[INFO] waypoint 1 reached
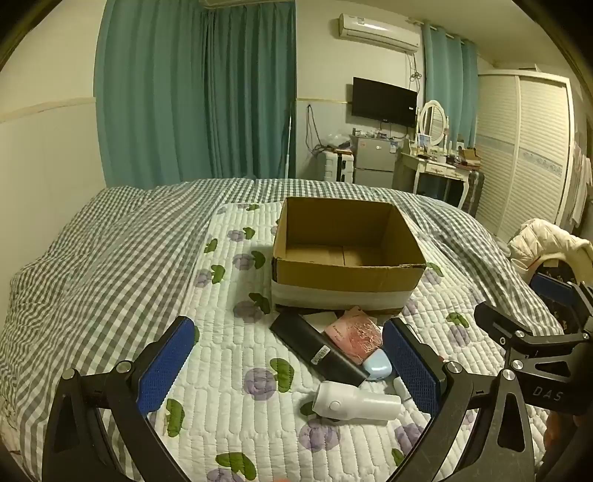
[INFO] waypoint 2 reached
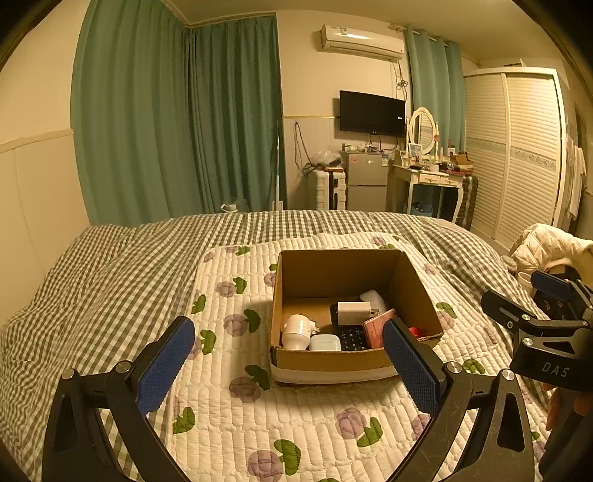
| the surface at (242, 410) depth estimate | 9.5 inches |
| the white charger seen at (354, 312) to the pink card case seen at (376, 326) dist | 1.7 inches |
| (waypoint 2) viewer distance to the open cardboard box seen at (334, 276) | 15.9 inches |
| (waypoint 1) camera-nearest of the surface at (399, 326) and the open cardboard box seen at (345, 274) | The surface at (399, 326) |
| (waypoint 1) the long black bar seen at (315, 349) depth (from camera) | 10.8 inches |
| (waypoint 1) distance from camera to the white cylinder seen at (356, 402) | 7.8 inches |
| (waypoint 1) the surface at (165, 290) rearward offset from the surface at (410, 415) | 4.9 inches |
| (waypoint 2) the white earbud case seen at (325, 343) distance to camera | 12.8 inches |
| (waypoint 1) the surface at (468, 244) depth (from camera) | 16.8 inches |
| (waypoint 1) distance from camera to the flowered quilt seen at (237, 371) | 10.3 inches |
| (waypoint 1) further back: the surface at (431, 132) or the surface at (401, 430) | The surface at (431, 132) |
